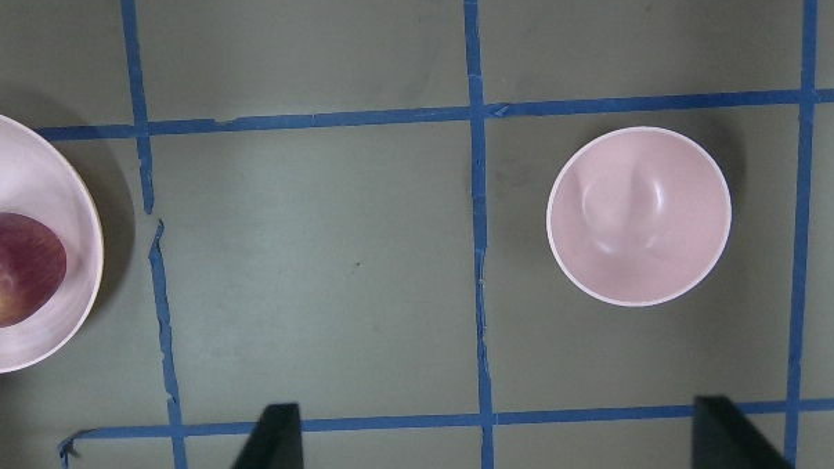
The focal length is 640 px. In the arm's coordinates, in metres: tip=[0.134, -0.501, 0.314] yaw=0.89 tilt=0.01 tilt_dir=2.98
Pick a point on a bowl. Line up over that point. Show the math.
Bowl: at (639, 217)
Where the gripper would land: (468, 222)
Offset right in the image ≈ 0.125 m
Offset up in the image ≈ 0.002 m
Image right, in the arm's axes = (cos(yaw), sin(yaw)) = (cos(0.89), sin(0.89)) = (0.629, 0.777)
Image up, in the arm's axes = (-sin(yaw), cos(yaw)) = (-0.777, 0.629)
Move = offset right × image right + offset up × image up = 0.125 × (0.629, 0.777) + 0.002 × (-0.777, 0.629) = (0.077, 0.098) m
New position = tip + move = (0.134, -0.501) + (0.077, 0.098) = (0.211, -0.403) m
Length of the move = √(0.077² + 0.098²) = 0.125 m
Lined up to begin with (within 0.02 m)? 0.125 ≥ 0.02, so no
